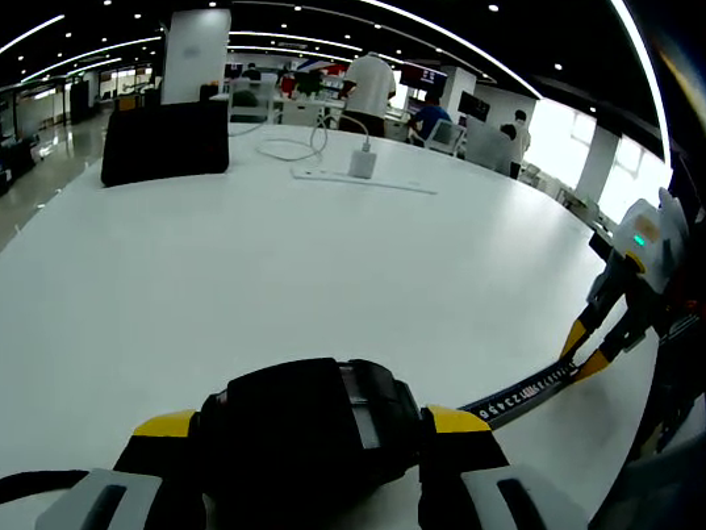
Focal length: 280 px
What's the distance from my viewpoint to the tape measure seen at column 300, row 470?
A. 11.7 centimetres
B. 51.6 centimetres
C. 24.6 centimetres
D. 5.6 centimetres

D

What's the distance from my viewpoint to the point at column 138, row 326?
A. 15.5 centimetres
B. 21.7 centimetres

A

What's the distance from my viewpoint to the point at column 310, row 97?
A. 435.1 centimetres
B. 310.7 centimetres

B

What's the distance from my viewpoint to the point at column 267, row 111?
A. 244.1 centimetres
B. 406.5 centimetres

A

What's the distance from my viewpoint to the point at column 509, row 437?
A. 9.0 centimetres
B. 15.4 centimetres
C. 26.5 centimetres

B

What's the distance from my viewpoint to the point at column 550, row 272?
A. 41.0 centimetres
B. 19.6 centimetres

A

